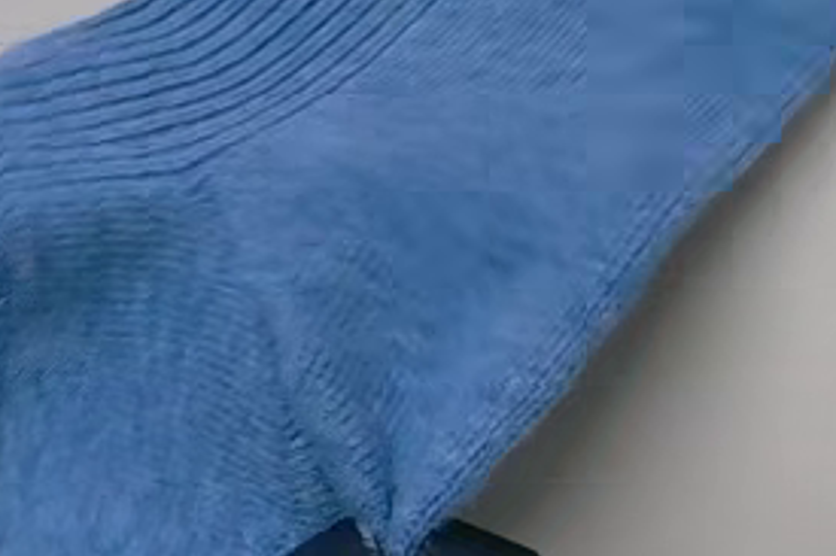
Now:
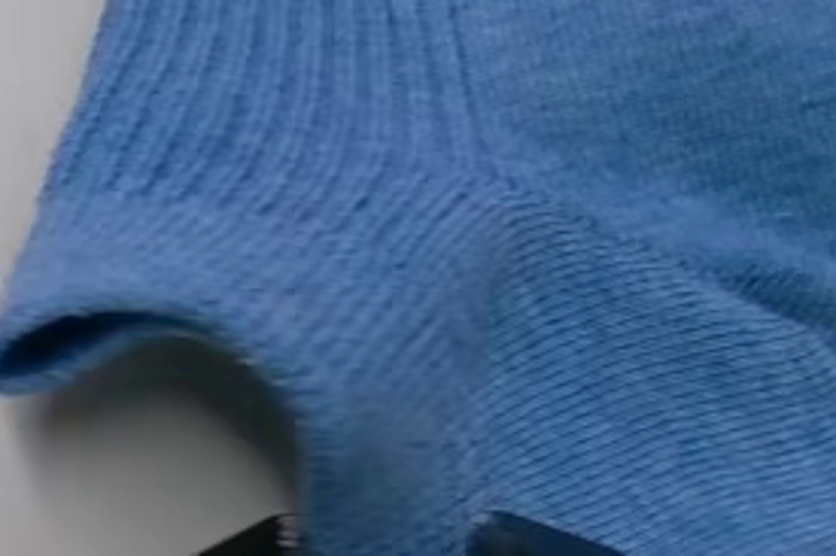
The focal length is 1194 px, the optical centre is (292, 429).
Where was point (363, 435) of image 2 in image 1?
moved
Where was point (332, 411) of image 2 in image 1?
moved
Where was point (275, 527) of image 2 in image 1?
on the gripper
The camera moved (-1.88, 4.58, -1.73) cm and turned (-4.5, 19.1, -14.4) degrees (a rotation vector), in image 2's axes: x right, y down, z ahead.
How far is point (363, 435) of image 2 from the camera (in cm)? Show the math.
Same point in image 1: it moved, so can't triangulate
Depth by eye ≈ 9.4 cm
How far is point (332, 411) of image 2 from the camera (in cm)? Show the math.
Same point in image 1: it moved, so can't triangulate
Depth by eye ≈ 9.2 cm
